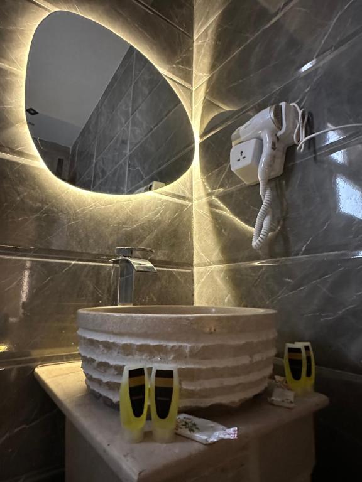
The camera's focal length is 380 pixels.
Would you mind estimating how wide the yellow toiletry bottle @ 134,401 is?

Close to 4.3 centimeters.

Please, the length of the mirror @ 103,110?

It measures roughly 61.4 centimeters.

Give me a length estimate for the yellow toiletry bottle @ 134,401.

Roughly 11.8 centimeters at its longest.

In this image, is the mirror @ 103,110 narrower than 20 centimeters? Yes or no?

no

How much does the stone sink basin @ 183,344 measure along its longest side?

It's about 33.7 centimeters long.

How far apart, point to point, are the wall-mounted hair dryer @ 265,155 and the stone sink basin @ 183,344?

56.8 centimeters or so.

